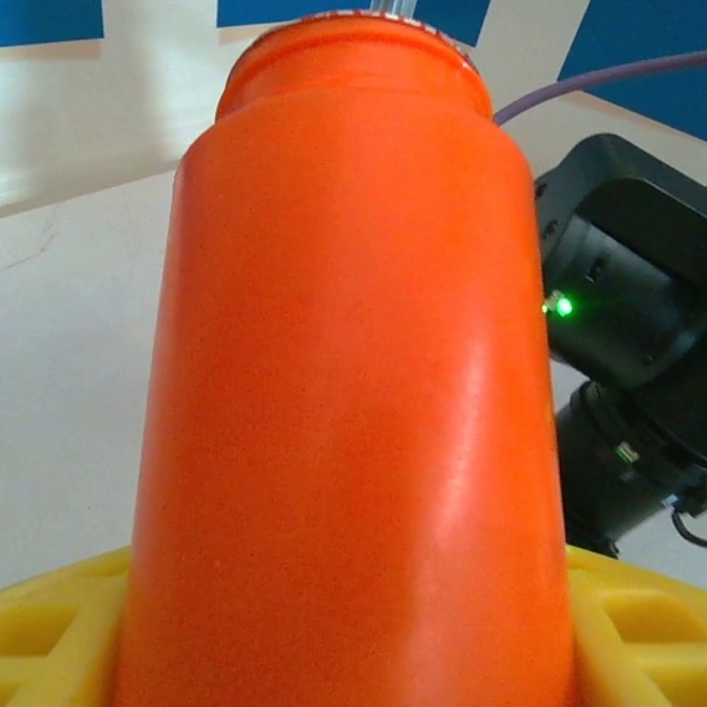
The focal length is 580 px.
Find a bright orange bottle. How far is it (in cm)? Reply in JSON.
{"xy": [348, 533], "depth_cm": 5.5}
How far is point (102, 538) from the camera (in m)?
0.30
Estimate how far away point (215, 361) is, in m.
0.06
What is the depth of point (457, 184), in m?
0.07
